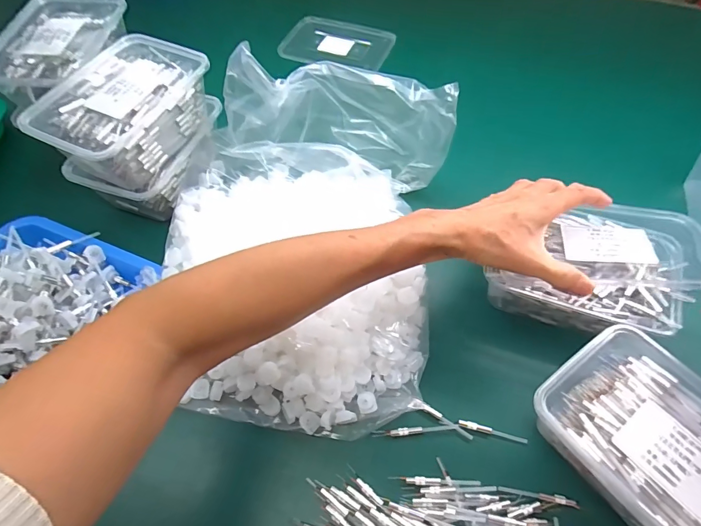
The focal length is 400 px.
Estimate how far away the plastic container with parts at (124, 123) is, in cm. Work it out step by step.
Opposite edges: (164, 40), (81, 169)
Physical size ≈ 16.6 cm
Size in pixels = sqrt((164 - 81)^2 + (169 - 40)^2) = 153 px
Distance from the camera = focal length * physical size / size in pixels = 400 * 16.6 / 153 = 43.4 cm
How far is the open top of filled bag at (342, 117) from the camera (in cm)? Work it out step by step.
Opposite edges: (223, 96), (452, 140)
Physical size ≈ 25.8 cm
Size in pixels = sqrt((452 - 223)^2 + (140 - 96)^2) = 233 px
Distance from the camera = focal length * physical size / size in pixels = 400 * 25.8 / 233 = 44.3 cm
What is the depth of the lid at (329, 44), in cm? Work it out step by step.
Opposite edges: (285, 36), (389, 53)
Physical size ≈ 16.8 cm
Size in pixels = sqrt((389 - 285)^2 + (53 - 36)^2) = 105 px
Distance from the camera = focal length * physical size / size in pixels = 400 * 16.8 / 105 = 64.0 cm
